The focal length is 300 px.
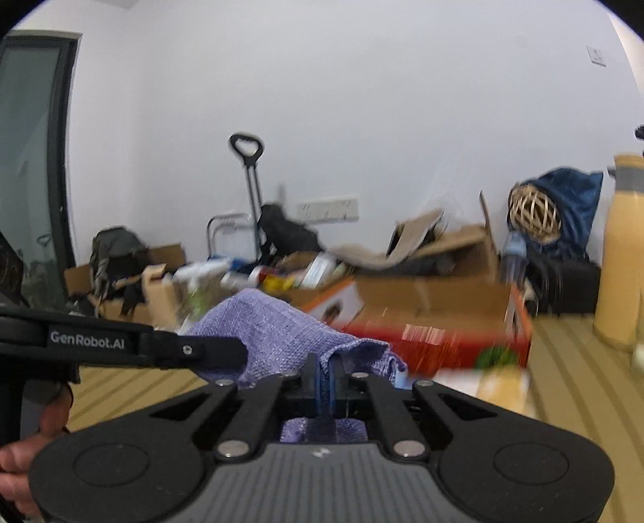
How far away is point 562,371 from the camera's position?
0.999 ft

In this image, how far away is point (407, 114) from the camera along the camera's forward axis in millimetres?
928

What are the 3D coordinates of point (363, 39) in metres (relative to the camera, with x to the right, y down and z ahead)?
(0.161, -1.000, 0.868)

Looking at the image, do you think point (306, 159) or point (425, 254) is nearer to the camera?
point (425, 254)

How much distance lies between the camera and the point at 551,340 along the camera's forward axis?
384 mm

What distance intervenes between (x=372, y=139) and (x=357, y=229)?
0.357 metres

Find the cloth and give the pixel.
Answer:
[278, 334]

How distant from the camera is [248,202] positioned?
127.7 cm

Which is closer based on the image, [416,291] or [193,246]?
[416,291]

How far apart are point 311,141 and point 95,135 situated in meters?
1.469

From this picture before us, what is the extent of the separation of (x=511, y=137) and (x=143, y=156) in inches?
72.53

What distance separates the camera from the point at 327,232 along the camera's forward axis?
1.193 metres

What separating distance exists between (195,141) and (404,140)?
3.288 feet

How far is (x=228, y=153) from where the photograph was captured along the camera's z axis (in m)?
1.232

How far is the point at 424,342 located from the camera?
13.34 inches

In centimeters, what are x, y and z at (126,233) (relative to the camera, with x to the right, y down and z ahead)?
(-112.7, -33.3, 143.6)

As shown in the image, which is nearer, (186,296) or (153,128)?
(186,296)

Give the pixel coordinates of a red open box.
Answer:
(435,334)

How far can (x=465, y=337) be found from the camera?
0.323 metres
